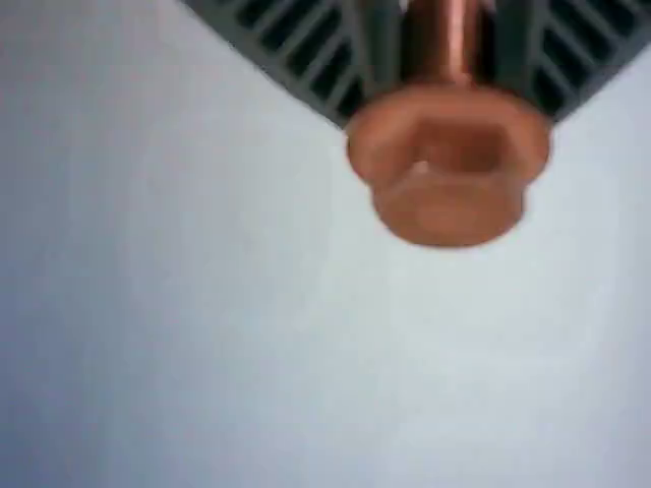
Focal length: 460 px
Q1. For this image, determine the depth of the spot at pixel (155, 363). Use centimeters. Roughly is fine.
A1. ~27 cm

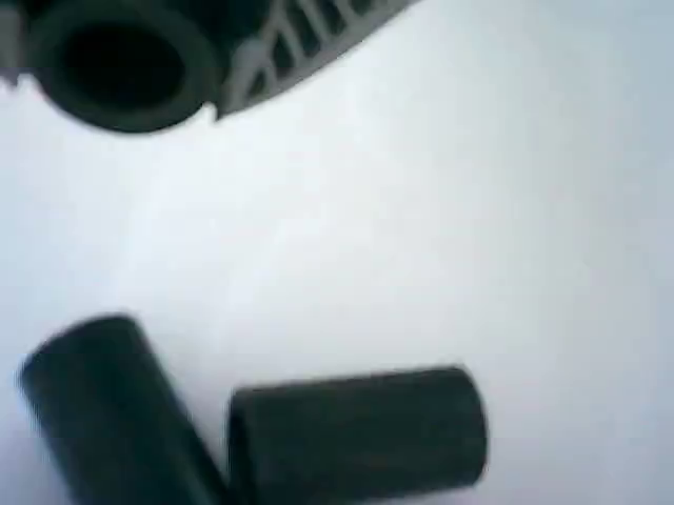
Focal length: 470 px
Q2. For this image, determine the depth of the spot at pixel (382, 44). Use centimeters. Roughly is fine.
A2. ~16 cm

